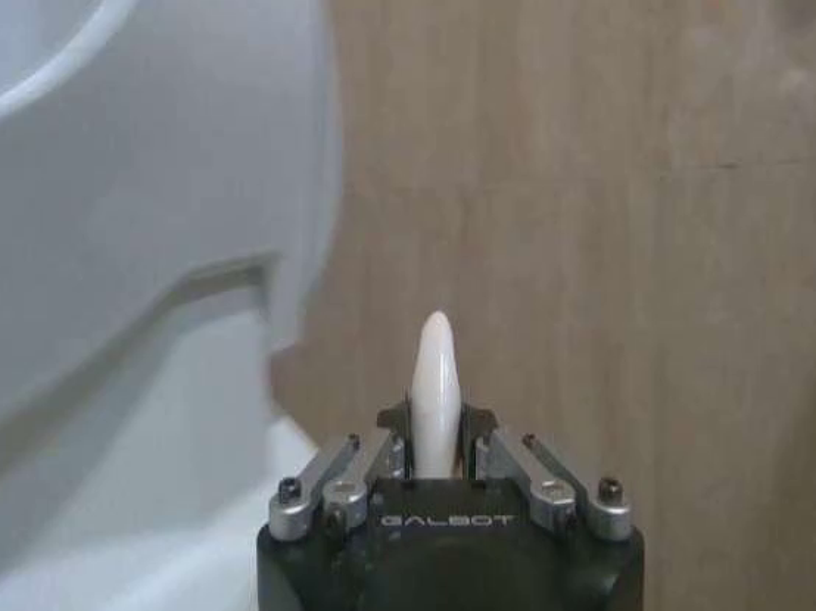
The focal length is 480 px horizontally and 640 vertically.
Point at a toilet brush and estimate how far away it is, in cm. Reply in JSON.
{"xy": [436, 383], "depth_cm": 20.1}
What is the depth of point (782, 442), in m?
0.396
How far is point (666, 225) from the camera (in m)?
0.406
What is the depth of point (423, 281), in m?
0.505
